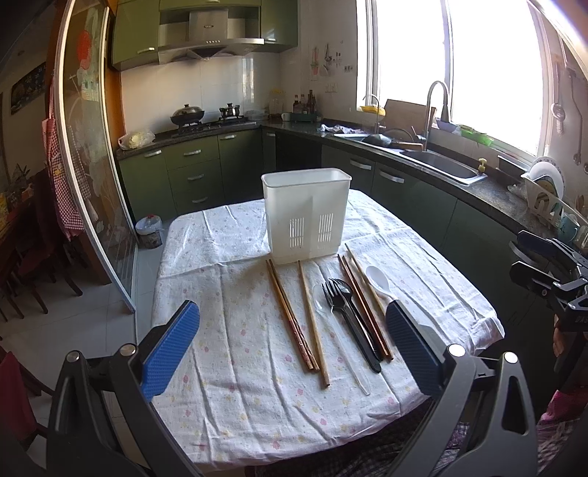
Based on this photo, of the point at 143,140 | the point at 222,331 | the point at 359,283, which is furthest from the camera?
the point at 143,140

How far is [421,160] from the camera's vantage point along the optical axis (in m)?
1.02

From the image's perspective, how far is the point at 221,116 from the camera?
202.6 centimetres

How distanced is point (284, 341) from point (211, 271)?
0.20 metres

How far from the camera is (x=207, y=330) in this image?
29.9cm

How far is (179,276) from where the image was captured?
0.39 m

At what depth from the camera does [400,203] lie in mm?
846

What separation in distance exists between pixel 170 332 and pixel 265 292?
0.29m

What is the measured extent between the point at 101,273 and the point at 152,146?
1051 millimetres

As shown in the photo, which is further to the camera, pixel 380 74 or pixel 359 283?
pixel 380 74

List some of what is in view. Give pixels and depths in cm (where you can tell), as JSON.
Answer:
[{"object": "small bin", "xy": [149, 231], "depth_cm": 156.0}, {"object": "glass sliding door", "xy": [92, 165]}, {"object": "dish rack", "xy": [547, 198]}, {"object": "clear spoon", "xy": [323, 304]}, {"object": "white plastic utensil holder", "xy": [306, 215], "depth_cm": 37.2}, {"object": "white spoon", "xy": [380, 281], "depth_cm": 37.7}]

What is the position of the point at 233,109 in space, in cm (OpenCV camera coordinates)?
(-55.4, -123.8, 183.7)

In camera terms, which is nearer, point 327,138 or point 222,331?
point 222,331

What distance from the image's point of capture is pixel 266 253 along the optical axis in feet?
1.47

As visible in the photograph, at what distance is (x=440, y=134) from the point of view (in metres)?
1.01

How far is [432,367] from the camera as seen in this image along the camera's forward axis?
0.201 ft

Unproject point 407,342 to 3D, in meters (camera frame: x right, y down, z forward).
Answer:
(0.051, 0.045, 0.083)

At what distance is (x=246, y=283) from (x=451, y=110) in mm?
1493
